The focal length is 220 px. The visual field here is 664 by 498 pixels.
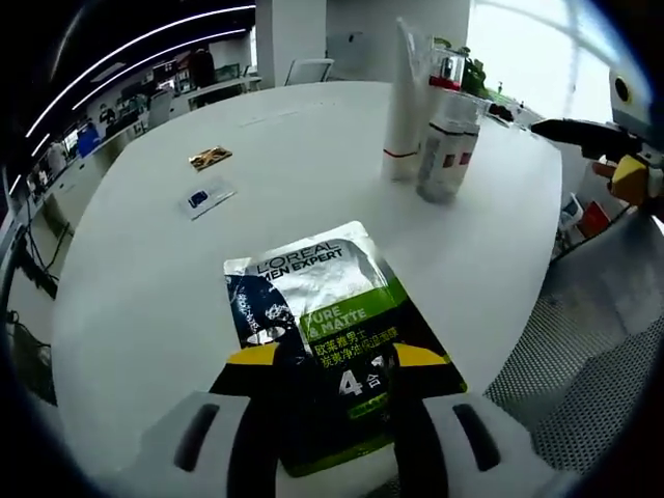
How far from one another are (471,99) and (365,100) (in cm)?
54.2

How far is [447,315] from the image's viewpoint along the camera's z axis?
0.460ft

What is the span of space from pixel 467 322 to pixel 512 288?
0.068 meters

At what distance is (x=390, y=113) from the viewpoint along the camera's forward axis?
19.5cm

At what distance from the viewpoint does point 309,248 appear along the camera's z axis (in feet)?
0.577

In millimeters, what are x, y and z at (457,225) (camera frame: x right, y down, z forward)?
(124, -24, 203)

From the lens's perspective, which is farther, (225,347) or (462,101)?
(462,101)

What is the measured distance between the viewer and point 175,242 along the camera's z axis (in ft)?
0.592

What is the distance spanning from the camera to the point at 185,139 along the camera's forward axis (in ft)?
1.287

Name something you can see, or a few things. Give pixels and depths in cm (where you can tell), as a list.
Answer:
- small blue-and-clear sample packet (205,196)
- small gold packet (210,158): 30.0 cm
- white round table (135,291)

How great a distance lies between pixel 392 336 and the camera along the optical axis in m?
0.127

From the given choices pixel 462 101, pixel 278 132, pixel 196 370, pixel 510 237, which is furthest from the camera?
pixel 278 132

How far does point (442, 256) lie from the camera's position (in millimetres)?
176

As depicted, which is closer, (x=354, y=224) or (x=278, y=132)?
(x=354, y=224)

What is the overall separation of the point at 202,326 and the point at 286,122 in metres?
0.415

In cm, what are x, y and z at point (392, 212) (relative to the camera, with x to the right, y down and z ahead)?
(5.5, -3.6, 21.2)

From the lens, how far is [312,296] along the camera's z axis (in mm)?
147

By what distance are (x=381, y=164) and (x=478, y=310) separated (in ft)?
0.714
